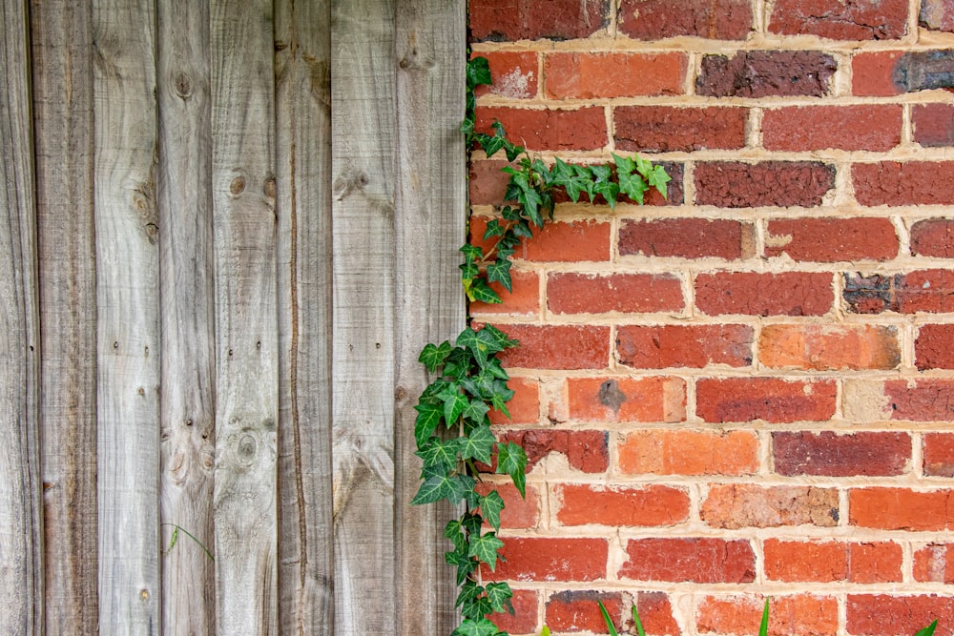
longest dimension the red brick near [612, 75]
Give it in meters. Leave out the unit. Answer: 0.23
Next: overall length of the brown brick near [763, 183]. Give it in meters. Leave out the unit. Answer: 0.23
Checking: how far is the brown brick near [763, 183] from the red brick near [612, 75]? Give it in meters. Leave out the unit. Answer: 0.30
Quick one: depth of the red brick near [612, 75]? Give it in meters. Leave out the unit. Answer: 1.36
